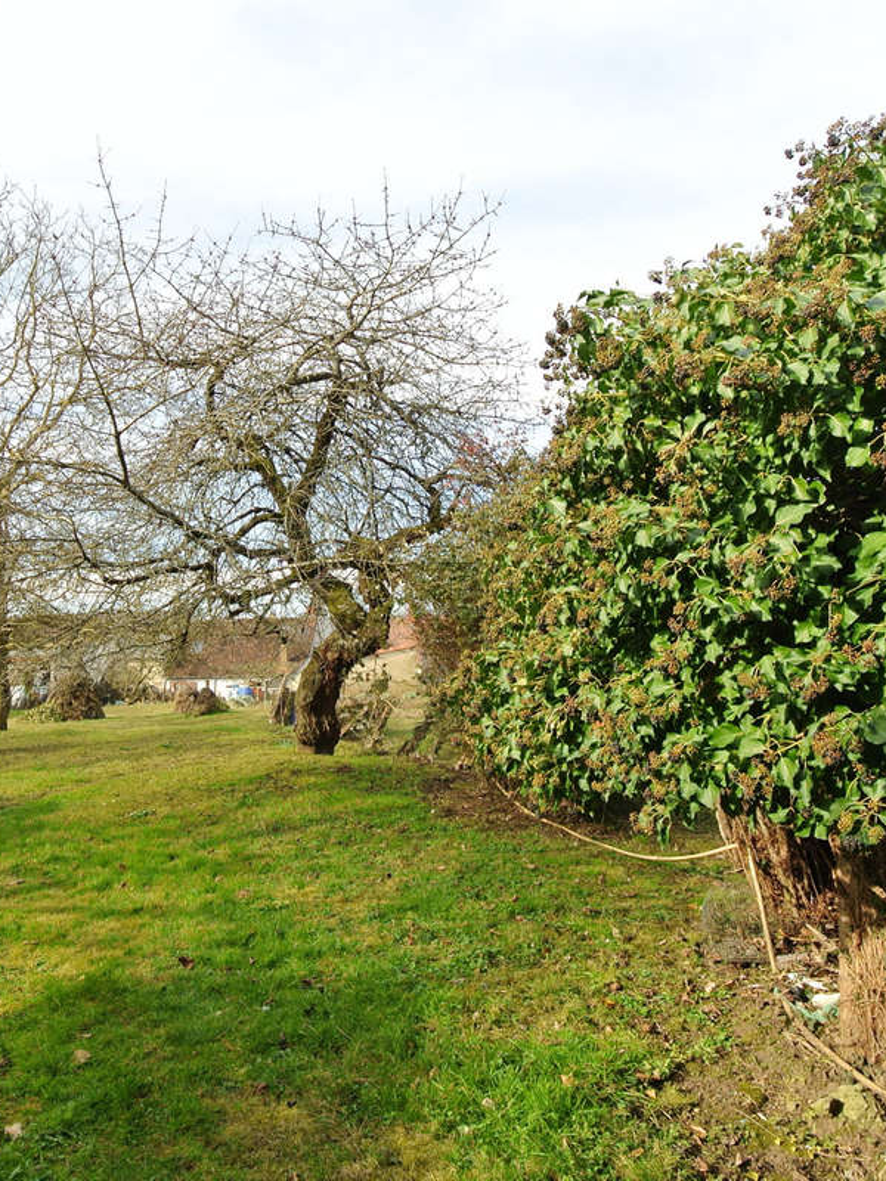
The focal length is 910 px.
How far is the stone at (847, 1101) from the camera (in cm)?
388.7
